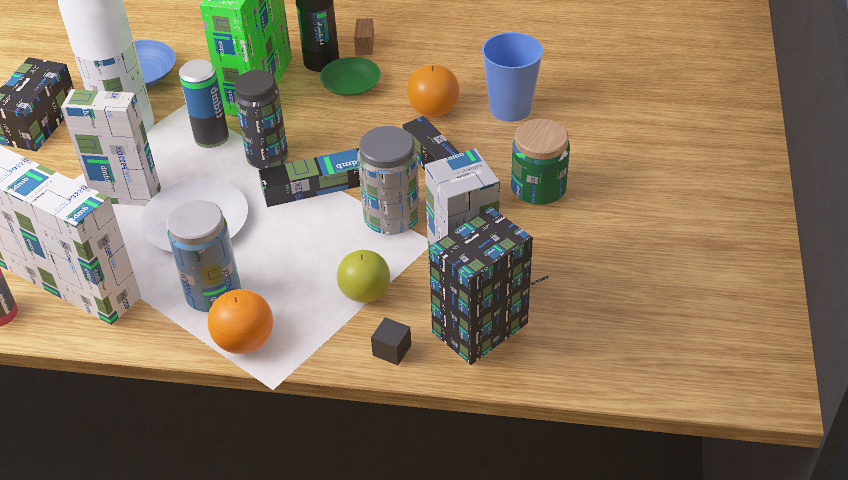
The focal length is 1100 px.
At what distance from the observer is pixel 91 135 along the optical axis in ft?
4.936

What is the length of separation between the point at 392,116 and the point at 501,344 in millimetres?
483

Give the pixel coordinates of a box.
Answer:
[112,145]

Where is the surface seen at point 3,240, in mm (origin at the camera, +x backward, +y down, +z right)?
(-1452, 1, -555)

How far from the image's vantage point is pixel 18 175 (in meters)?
1.369

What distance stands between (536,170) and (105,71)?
2.101ft

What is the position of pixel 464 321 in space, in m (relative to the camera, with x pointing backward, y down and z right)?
(-1.325, 0.098, 0.049)

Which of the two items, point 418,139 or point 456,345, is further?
point 418,139

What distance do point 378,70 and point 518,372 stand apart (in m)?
0.625

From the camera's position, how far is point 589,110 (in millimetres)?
1716

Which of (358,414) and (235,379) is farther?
(358,414)

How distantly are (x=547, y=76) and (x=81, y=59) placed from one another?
28.34 inches

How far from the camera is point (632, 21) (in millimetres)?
1880

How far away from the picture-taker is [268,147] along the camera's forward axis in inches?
63.14

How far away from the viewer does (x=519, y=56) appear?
1696 millimetres

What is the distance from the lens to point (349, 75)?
1.791 meters

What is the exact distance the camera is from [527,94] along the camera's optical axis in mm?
1666

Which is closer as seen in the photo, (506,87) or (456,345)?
(456,345)
